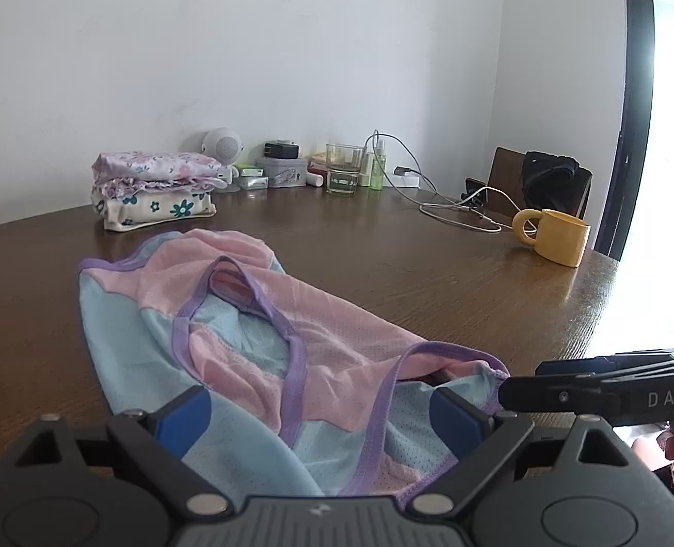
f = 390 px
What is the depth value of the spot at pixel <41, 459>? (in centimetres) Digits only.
6.3

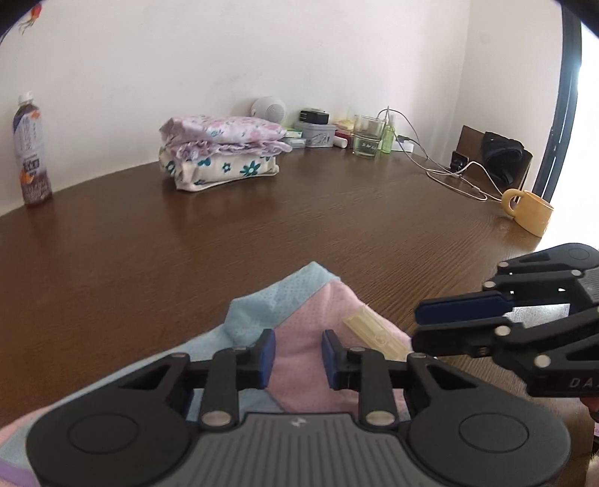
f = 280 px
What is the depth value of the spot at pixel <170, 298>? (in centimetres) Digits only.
20.8

